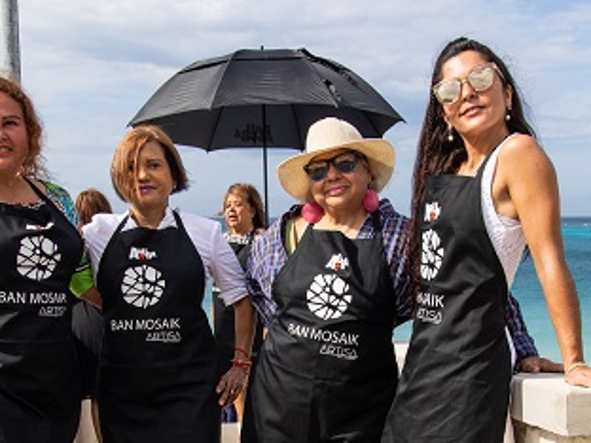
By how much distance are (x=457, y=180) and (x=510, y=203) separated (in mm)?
178

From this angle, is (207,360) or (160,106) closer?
(207,360)

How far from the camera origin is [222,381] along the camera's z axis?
3151 millimetres

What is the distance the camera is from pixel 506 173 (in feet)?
7.97

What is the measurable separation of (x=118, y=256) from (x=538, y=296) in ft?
117

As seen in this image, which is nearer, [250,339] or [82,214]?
[250,339]

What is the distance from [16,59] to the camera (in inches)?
195

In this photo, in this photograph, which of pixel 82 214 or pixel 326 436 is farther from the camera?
pixel 82 214

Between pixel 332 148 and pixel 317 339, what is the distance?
0.65 meters

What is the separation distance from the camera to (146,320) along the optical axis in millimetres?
3011

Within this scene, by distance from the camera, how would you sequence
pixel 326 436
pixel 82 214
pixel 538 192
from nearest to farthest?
1. pixel 538 192
2. pixel 326 436
3. pixel 82 214

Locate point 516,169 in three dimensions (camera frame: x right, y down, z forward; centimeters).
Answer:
(60, -14, 241)

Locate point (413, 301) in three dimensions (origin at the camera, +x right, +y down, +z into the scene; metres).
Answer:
(0.37, 0.25, 2.76)

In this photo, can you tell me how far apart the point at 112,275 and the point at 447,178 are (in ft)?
4.03

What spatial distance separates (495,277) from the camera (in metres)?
2.43

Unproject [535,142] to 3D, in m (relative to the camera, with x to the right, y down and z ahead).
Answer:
(0.67, -0.22, 2.48)

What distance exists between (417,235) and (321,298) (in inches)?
15.2

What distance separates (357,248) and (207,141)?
3831 mm

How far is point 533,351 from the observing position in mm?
2751

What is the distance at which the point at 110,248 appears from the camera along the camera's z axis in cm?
308

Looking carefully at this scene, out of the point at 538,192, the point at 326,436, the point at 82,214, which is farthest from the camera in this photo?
the point at 82,214

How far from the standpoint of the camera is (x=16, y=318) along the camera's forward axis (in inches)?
101

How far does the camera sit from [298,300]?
2863mm
